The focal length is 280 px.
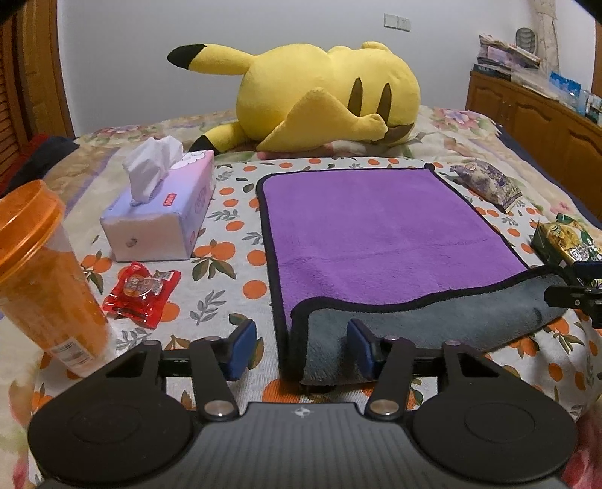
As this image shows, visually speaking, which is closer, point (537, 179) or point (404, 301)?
point (404, 301)

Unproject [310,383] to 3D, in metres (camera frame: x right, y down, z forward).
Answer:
(0.004, 0.072, 0.154)

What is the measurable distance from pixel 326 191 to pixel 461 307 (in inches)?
8.73

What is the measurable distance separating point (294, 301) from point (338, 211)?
14.0 cm

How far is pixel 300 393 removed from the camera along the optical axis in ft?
0.547

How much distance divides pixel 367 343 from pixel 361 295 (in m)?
0.120

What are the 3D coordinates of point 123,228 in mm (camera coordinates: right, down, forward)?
(-171, -30, 224)

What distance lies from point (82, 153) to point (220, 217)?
52.5 centimetres

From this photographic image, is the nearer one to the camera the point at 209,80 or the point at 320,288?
the point at 320,288

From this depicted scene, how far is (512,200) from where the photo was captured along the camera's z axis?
0.375m

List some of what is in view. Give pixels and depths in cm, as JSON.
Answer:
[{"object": "orange-print bedsheet", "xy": [233, 271], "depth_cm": 24.8}, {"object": "grey underside", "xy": [439, 323], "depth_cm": 18.6}, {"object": "yellow plush toy", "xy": [323, 98], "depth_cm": 38.1}]

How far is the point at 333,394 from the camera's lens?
0.166 metres

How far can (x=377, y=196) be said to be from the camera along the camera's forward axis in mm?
349

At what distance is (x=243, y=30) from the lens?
105.9cm

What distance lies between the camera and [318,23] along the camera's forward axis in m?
1.092

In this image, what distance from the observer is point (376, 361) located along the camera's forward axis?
0.096m

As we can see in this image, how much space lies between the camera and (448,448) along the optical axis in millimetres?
42

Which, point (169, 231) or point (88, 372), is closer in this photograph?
point (88, 372)
